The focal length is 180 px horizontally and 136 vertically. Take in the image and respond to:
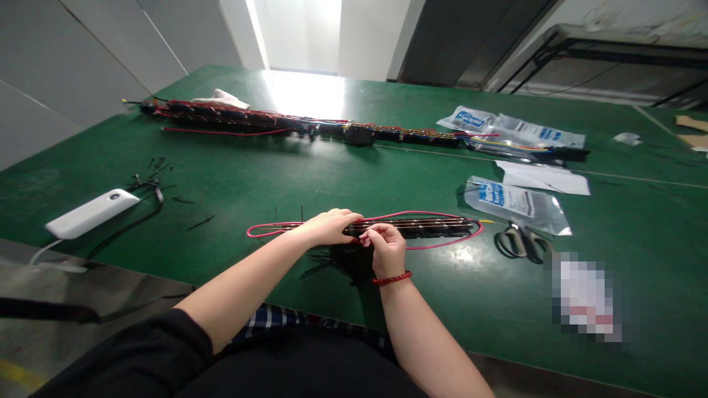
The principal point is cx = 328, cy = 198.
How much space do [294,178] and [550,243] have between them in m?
0.642

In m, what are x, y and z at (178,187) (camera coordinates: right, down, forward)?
(-0.415, -0.039, 0.490)

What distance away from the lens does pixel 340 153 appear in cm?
57.3

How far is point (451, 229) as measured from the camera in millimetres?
384

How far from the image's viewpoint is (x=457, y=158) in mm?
565

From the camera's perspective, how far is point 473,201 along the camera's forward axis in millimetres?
444

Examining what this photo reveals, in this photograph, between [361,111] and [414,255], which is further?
[361,111]

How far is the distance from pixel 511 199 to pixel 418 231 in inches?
10.50

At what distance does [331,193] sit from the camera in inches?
18.60

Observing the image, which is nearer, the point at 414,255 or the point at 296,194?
the point at 414,255

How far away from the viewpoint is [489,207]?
0.418m

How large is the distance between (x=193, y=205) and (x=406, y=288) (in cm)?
52.8

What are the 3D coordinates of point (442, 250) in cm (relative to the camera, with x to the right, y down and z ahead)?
(24.4, 14.8, 37.8)

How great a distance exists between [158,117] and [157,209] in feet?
1.796

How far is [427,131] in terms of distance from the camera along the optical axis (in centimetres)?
58.2

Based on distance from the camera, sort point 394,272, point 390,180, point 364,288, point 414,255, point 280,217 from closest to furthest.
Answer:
point 394,272 → point 364,288 → point 414,255 → point 280,217 → point 390,180

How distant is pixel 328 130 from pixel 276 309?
0.709 metres

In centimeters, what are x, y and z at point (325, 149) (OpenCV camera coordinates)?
(-0.9, -21.4, 58.8)

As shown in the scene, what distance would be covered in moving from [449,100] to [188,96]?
1135 millimetres

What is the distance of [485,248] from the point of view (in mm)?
383

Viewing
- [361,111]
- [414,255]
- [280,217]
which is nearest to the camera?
[414,255]

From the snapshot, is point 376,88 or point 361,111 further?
point 376,88

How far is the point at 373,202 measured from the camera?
45.2cm
